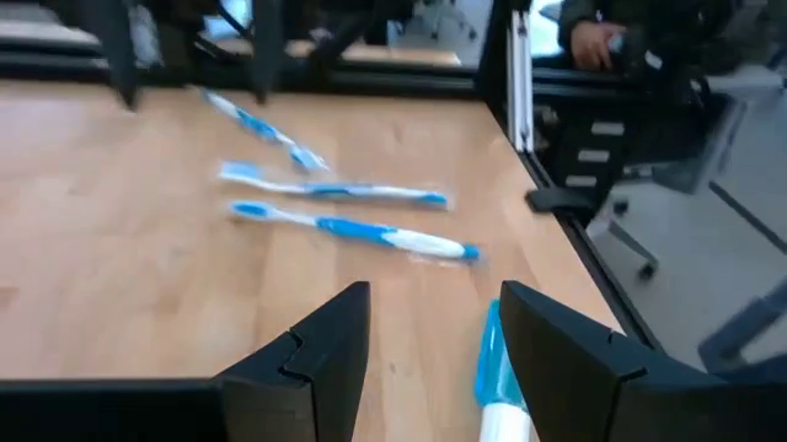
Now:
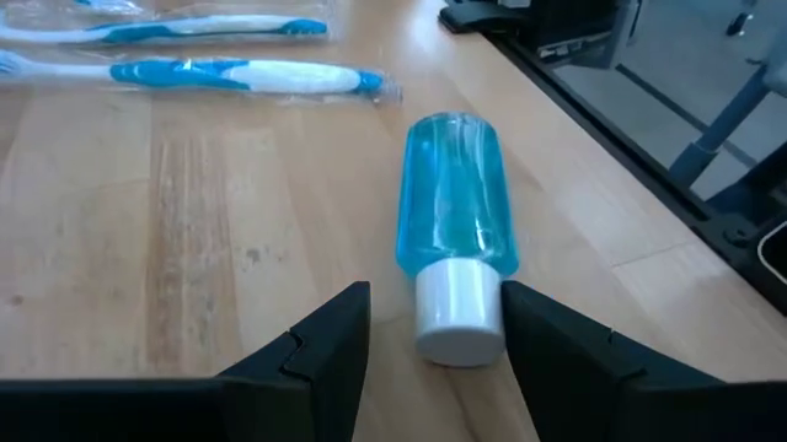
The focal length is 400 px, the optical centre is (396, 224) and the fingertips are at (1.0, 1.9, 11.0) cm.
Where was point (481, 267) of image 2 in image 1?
[522, 414]
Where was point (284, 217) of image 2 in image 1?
[411, 346]
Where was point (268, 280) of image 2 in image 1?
[400, 386]
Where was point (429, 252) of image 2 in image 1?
[494, 395]
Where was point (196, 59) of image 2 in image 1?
[366, 223]
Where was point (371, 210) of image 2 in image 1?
[461, 351]
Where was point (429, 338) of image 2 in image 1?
out of view
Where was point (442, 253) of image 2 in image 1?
[501, 398]
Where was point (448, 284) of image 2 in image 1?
[502, 419]
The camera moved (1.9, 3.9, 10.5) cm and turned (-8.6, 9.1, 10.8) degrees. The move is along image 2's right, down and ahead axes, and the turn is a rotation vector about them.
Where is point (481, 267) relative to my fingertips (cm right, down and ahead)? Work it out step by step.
Same point in image 1: (522, 414)
Lens distortion: too large to triangulate
Depth ≈ 10.0 cm
Right of the camera = (x − centre x) × depth ÷ focal length = (481 − 396) × 10.0 ÷ 400 = 2.1 cm
Down from the camera = (y − centre y) × depth ÷ focal length = (267 − 224) × 10.0 ÷ 400 = 1.1 cm
From the fingertips = (right, down, depth) − fingertips = (2.1, 1.1, 10.0) − (1.0, 1.9, 11.0) = (1.1, -0.8, -1.0) cm
If I closed now, would that point be between the fingertips? maybe
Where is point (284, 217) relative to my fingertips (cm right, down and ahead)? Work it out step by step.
Same point in image 1: (411, 346)
Lens distortion: small
Without the rotation = (411, 346) rotated by (8.6, -9.1, -10.8) degrees = (364, 284)
Shift in x = 364 − 284 = 80 px
Pixels from centre = 364 − 396 = -32 px
Depth = (focal length × move right − pixels from centre × move ahead) ÷ shift = (400 × 1.9 − (-32) × 10.5) ÷ 80 = (760 − (-336)) ÷ 80 = 1096 ÷ 80 = 13.7 cm
Right of the camera = (x − centre x) × depth ÷ focal length = (284 − 396) × 13.7 ÷ 400 = -3.8 cm
Down from the camera = (y − centre y) × depth ÷ focal length = (217 − 224) × 13.7 ÷ 400 = -0.2 cm
From the fingertips = (right, down, depth) − fingertips = (-3.8, -0.2, 13.7) − (1.0, 1.9, 11.0) = (-4.8, -2.1, 2.7) cm
If I closed now, would that point be between the fingertips? no
